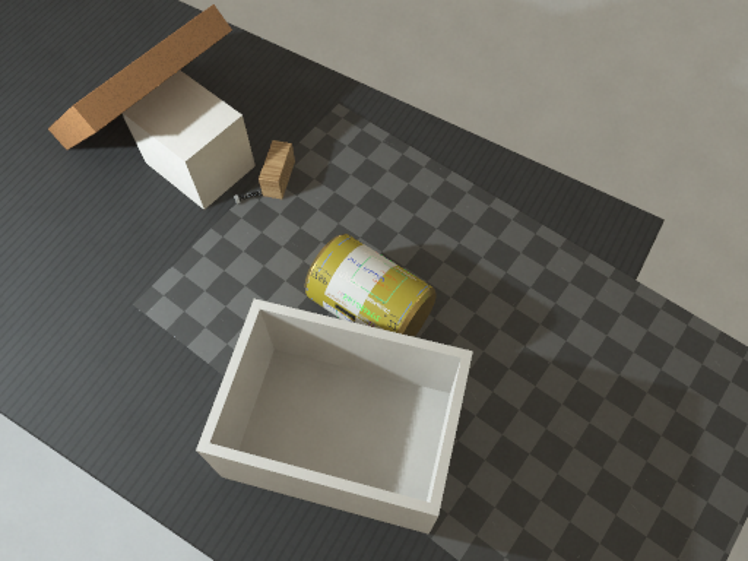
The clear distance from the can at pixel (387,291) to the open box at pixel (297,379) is 0.9 centimetres.
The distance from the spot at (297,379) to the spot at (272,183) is 21.8 centimetres.
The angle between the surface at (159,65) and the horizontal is 44 degrees.
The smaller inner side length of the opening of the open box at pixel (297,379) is 11.9 centimetres.
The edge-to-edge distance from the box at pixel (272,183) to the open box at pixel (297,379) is 17.2 centimetres.
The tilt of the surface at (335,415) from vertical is 90 degrees.
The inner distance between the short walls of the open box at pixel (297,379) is 17.6 centimetres.
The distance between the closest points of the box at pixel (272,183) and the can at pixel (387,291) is 10.5 centimetres.
